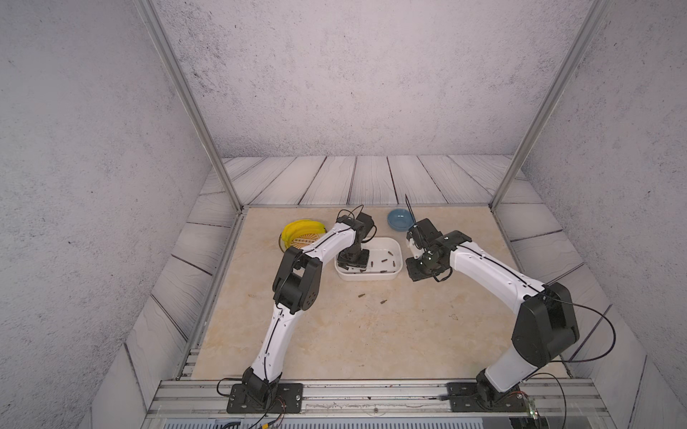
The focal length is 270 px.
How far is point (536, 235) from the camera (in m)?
1.00
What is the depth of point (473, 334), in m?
0.87
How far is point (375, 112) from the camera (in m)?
0.94
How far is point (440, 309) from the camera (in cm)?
91.9
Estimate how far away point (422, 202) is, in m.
1.26
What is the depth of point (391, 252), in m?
1.05
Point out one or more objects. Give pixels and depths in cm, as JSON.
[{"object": "aluminium rail frame", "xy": [341, 404], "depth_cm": 74.1}, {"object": "blue bowl", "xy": [398, 219], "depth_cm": 116.5}, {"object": "yellow bananas", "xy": [293, 229], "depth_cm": 107.8}]
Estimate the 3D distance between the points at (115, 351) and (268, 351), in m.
0.35
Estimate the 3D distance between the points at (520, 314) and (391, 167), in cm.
78.1
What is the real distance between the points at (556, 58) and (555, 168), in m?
0.33
